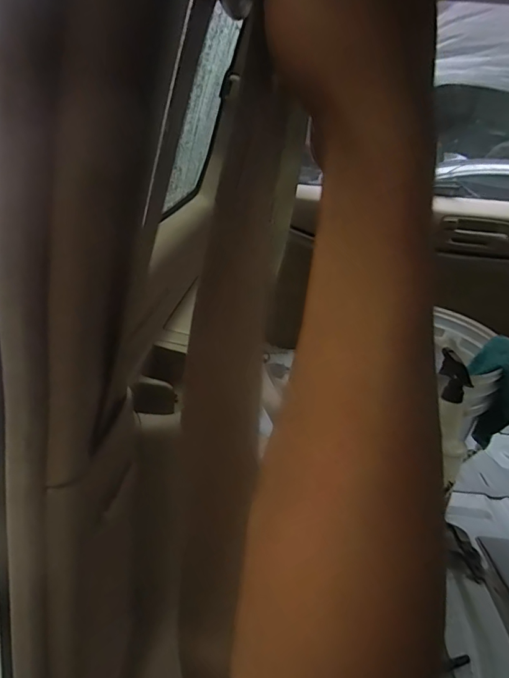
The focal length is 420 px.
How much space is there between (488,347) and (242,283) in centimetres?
72.1

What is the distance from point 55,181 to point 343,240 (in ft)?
0.426

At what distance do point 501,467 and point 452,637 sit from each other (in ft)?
1.506

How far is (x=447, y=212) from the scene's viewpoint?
1326 millimetres

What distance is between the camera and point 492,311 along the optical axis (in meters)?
1.454

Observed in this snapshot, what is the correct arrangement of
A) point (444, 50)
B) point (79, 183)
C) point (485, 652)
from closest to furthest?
point (79, 183) < point (485, 652) < point (444, 50)

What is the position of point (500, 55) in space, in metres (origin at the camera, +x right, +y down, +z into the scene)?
(0.663, -0.763, 1.216)

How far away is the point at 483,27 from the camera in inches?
44.64

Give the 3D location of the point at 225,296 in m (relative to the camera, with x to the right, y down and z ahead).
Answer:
(-0.017, -0.023, 0.240)

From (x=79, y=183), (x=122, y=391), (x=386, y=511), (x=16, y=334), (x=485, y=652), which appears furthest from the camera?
(x=485, y=652)

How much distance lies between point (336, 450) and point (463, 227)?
1364mm

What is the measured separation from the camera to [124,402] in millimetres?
380

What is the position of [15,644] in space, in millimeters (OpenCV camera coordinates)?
(-179, 228, 296)

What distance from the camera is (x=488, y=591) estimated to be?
28.56 inches

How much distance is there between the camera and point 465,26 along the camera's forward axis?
3.713 ft

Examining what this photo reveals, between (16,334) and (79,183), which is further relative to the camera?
(16,334)

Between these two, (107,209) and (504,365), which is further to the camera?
(504,365)

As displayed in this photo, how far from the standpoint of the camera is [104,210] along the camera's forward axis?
0.213 metres

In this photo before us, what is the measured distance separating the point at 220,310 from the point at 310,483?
12.2 cm

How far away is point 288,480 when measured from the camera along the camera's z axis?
0.153 meters

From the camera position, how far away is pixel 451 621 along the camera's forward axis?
73.3cm

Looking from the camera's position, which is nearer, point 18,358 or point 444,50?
point 18,358

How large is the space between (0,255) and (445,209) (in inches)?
53.99
